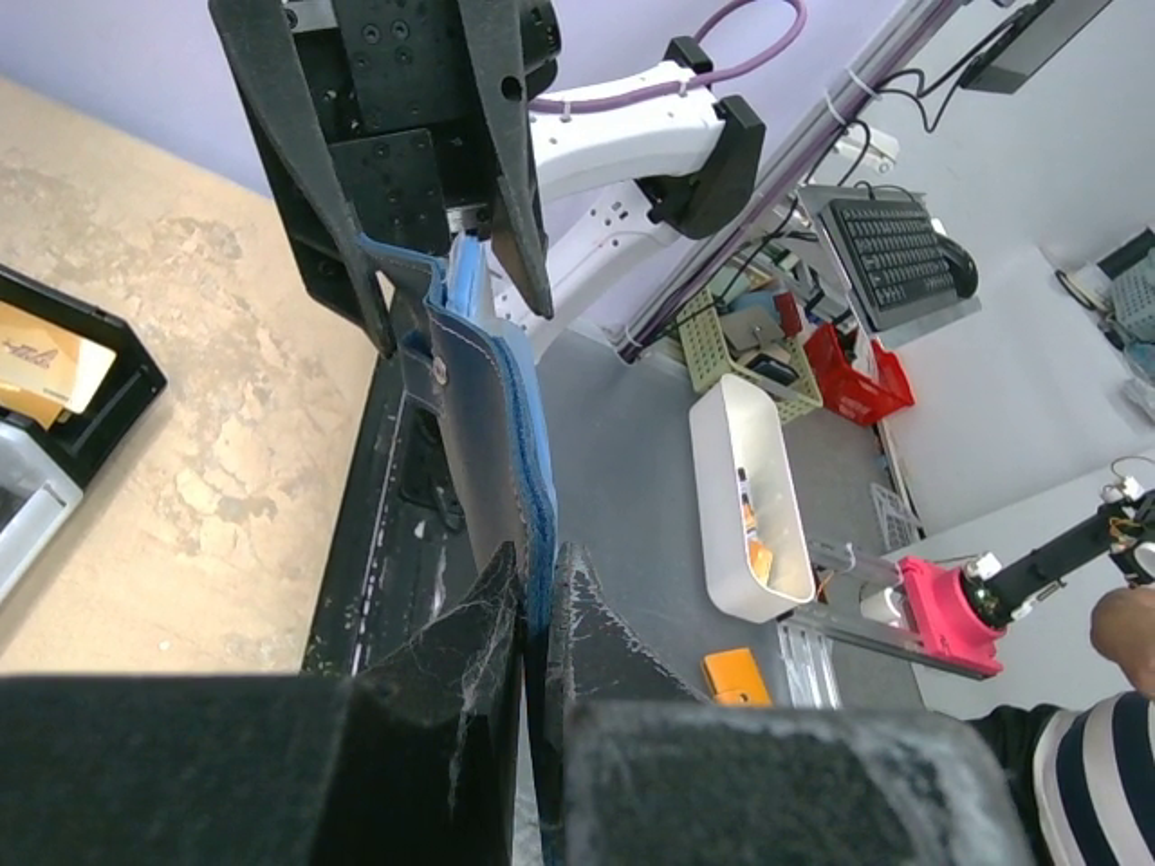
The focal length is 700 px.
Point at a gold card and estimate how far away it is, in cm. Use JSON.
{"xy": [49, 361], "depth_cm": 52.8}
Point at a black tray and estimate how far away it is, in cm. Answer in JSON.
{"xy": [82, 441], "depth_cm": 50.5}
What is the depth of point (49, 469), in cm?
47.5
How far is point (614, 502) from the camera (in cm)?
83.8
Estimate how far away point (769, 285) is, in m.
1.22
